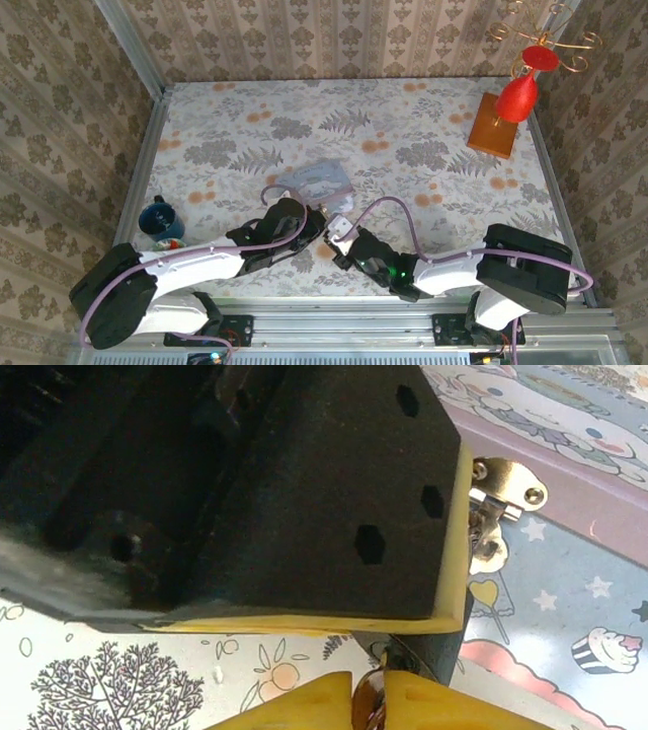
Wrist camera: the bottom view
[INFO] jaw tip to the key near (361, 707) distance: 0.3 centimetres
